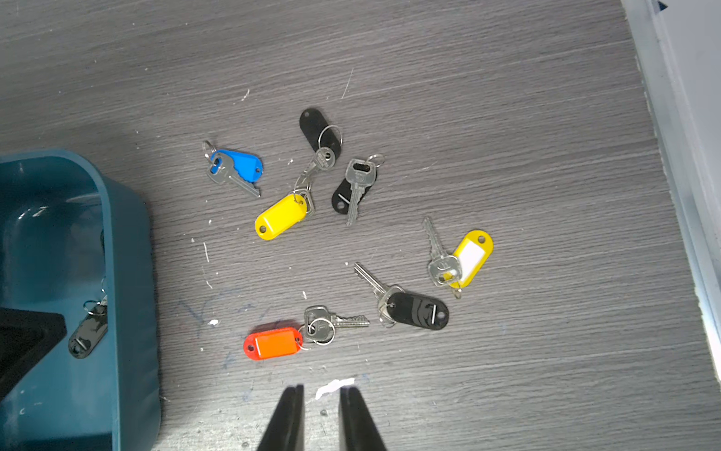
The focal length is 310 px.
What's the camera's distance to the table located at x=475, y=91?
0.276 m
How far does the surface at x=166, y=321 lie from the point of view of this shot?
0.255 m
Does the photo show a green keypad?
no
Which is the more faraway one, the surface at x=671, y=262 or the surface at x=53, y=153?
the surface at x=671, y=262
